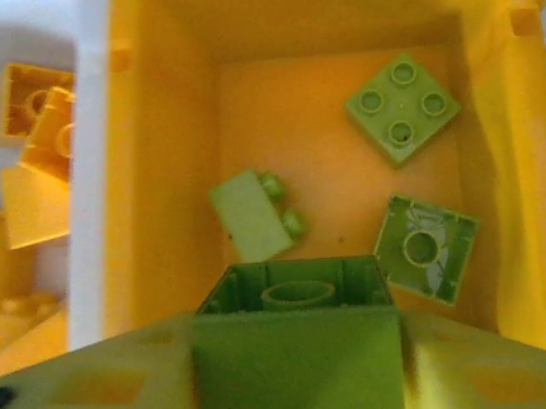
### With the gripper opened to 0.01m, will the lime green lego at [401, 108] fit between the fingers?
No.

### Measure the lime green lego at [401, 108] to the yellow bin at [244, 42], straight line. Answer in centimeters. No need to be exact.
It comes to 7cm.

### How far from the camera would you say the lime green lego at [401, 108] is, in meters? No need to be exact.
Maybe 0.18m.

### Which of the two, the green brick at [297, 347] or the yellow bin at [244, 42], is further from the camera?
Probably the yellow bin.

